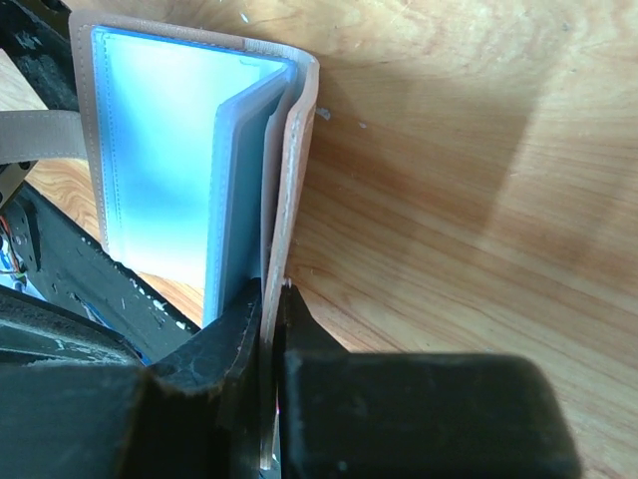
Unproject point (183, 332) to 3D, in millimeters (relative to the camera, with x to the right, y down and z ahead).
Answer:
(-81, 56, 252)

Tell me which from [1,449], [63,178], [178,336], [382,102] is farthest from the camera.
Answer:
[63,178]

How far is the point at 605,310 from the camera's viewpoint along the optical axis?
4.30 inches

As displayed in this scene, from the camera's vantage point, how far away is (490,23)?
10.4 centimetres

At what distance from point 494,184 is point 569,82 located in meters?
0.028

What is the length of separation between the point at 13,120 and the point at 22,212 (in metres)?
0.250

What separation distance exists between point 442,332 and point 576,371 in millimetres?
37

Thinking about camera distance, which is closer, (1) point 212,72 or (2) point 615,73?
(2) point 615,73

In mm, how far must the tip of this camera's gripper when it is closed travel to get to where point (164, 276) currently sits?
54

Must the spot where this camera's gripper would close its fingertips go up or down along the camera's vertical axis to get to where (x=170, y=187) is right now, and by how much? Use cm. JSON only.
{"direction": "up", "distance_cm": 3.6}

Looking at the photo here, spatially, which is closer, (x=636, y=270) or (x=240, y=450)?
(x=240, y=450)

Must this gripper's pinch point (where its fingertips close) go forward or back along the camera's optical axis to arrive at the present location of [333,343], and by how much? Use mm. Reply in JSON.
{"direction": "back", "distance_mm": 58}

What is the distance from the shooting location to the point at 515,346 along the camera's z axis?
126 millimetres

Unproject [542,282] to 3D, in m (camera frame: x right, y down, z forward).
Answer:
(0.059, 0.011, 0.116)

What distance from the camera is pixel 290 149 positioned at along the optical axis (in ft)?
0.325

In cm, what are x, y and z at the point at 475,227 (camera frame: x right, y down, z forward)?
(4.3, -0.3, 12.2)

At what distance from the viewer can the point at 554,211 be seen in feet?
0.357

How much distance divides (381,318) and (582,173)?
0.256 ft

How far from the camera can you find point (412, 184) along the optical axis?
13.0cm

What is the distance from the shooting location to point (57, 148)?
16.1cm

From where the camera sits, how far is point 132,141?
0.147 metres

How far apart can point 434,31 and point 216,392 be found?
0.103m

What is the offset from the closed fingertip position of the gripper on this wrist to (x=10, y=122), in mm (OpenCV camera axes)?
(-100, -61, 3)

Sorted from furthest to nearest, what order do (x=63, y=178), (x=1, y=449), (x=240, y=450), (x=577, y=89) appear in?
(x=63, y=178)
(x=577, y=89)
(x=240, y=450)
(x=1, y=449)

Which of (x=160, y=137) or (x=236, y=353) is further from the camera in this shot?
(x=160, y=137)

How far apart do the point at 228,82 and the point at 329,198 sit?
5.1 cm

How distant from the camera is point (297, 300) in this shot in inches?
4.72
